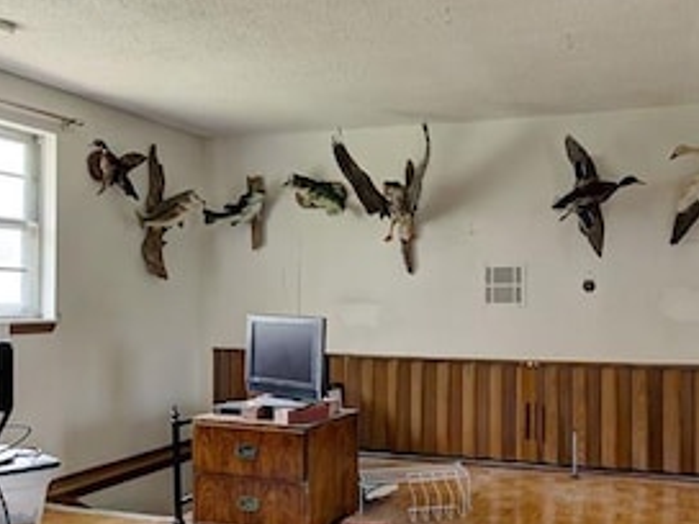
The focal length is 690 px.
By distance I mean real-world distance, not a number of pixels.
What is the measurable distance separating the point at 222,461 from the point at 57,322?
6.07 ft

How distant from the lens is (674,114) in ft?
14.4

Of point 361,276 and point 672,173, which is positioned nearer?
point 672,173

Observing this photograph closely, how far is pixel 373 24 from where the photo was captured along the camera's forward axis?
3375mm

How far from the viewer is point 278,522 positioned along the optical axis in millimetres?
3368

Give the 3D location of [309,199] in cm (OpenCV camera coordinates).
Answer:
(-25, -46, 538)

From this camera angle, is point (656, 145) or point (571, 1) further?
point (656, 145)

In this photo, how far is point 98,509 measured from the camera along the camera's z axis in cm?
456

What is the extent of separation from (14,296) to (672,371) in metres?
4.27

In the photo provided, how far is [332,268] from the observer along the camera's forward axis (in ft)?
18.2

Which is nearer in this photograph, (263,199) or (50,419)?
(50,419)

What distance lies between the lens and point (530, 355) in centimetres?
474

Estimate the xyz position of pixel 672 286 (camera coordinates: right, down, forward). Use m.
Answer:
(2.18, 0.16, 4.32)

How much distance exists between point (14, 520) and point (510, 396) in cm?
332

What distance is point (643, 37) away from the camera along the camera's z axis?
3296mm

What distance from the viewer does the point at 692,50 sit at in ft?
11.2

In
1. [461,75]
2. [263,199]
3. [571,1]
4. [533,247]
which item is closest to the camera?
[571,1]

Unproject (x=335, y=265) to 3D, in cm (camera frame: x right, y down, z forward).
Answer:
(-7, 5, 553)

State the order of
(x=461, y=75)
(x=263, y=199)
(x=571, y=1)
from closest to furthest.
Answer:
(x=571, y=1), (x=461, y=75), (x=263, y=199)

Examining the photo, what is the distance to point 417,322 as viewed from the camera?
5162 millimetres

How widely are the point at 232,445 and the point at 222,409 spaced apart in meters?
0.31

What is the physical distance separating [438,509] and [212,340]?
280cm

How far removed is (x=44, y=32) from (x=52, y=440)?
2.45 m
